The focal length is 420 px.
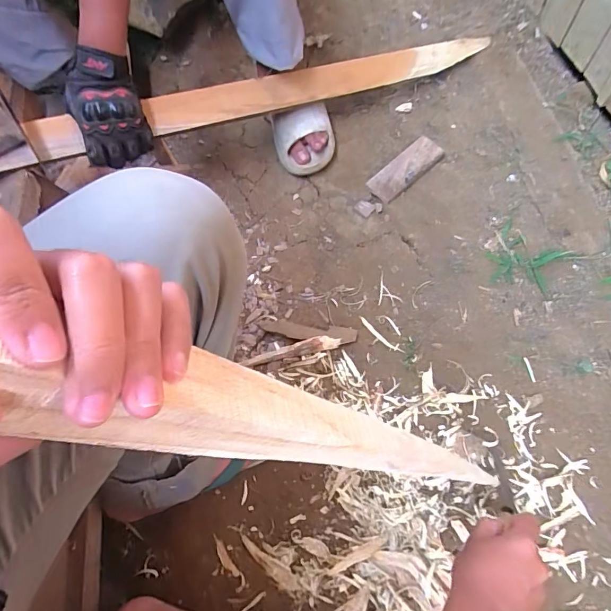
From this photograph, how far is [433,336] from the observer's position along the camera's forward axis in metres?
0.716

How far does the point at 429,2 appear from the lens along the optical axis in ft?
3.326

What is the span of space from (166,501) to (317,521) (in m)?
0.204

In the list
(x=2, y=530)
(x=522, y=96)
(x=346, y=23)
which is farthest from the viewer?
(x=346, y=23)

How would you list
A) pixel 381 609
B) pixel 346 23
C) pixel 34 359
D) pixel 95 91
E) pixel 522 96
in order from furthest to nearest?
1. pixel 346 23
2. pixel 522 96
3. pixel 95 91
4. pixel 381 609
5. pixel 34 359

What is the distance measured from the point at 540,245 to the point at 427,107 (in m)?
0.373

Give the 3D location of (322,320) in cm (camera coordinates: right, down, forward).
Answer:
(2.9, 2.5, 73.9)

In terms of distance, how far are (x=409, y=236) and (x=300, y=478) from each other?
0.471 meters

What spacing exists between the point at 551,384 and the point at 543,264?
0.211 meters

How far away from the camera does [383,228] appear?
0.809m

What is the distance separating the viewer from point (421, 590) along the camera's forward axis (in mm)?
511

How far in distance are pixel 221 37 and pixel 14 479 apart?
41.79 inches

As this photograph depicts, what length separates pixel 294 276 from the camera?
779 mm

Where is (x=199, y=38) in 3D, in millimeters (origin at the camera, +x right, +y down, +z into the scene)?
(-251, -630, 1001)

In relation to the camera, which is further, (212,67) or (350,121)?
(212,67)

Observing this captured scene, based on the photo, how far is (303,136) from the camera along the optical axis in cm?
82.5

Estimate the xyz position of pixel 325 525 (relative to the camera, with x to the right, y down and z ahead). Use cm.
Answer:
(2.7, 29.9, 57.6)

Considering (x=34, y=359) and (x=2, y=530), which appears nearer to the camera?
(x=34, y=359)

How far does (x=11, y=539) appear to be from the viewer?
0.308 m

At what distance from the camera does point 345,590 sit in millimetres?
523

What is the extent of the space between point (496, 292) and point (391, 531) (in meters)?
0.438

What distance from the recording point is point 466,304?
0.743m

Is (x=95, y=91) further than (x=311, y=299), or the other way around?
(x=311, y=299)
